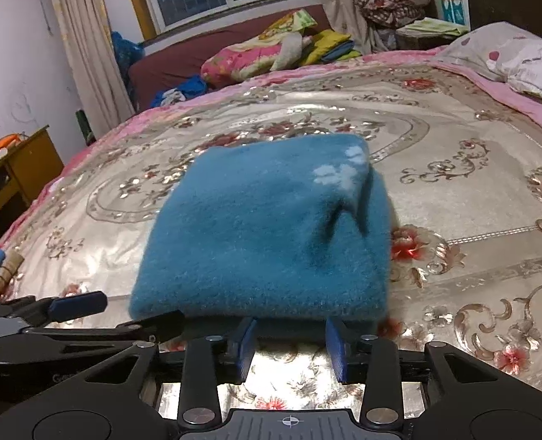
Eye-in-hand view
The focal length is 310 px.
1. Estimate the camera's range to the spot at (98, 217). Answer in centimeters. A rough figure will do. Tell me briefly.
Close to 52 cm.
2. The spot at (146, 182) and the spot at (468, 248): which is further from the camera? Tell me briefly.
That would be the spot at (146, 182).
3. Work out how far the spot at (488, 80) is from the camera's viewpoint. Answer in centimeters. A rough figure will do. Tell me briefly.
It's roughly 61 cm from the lens.
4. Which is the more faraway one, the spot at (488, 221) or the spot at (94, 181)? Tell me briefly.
the spot at (94, 181)
